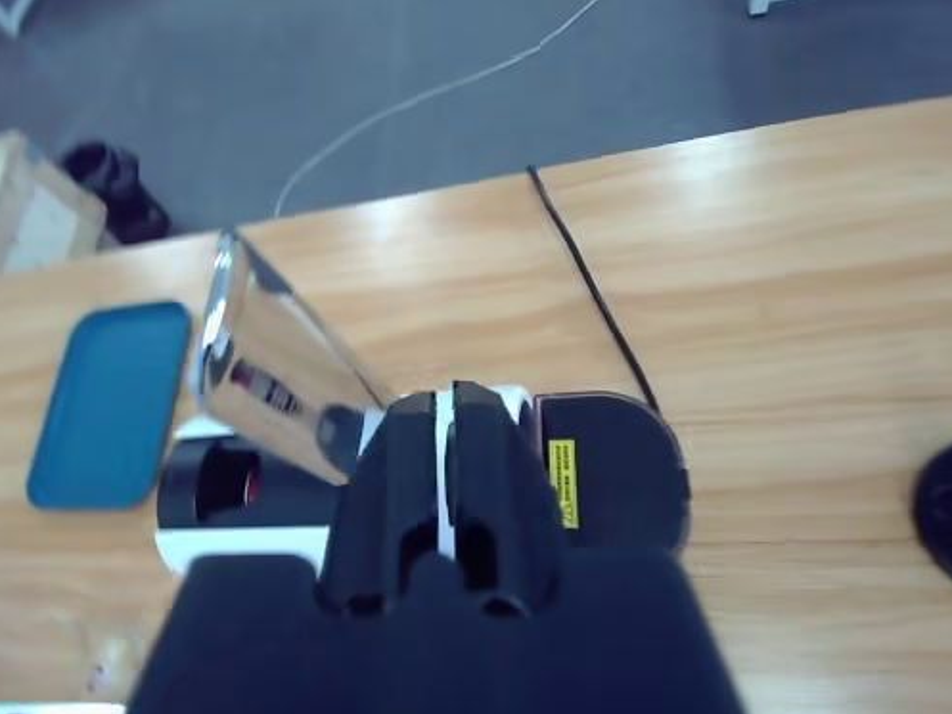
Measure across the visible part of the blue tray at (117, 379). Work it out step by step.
True span ≈ 24.0 cm
Edge pixels: (83, 508), (141, 305)
Span in pixels = √((141 − 83)² + (508 − 305)²) = 211 px
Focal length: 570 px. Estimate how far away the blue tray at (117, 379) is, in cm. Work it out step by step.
Distance from the camera = focal length × true span / span in pixels = 570 × 24.0 / 211 = 64.8 cm
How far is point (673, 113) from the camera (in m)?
1.474
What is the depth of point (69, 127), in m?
2.330
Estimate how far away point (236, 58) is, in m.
2.153
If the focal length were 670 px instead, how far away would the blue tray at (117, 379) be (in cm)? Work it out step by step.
Distance from the camera = focal length × true span / span in pixels = 670 × 24.0 / 211 = 76.2 cm
